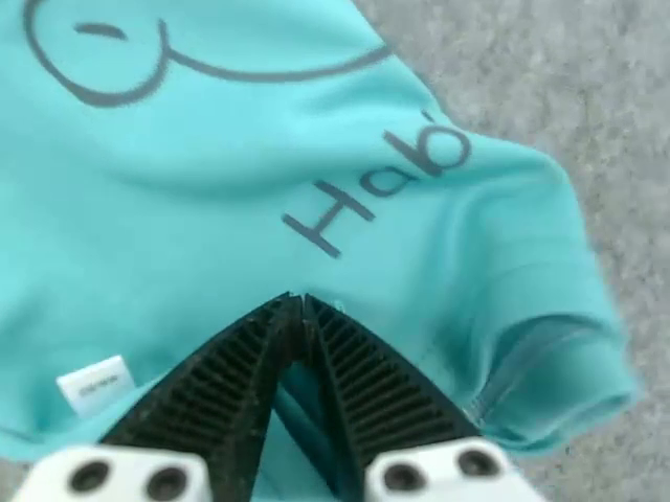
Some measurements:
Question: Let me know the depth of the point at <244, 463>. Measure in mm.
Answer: Around 93 millimeters.

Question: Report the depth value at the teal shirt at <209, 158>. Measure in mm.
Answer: Around 128 millimeters.

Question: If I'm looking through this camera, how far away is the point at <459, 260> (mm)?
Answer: Around 141 millimeters.

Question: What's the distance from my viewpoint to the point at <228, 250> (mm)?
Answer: Around 136 millimeters.

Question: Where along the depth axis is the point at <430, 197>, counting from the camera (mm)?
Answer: Around 139 millimeters.

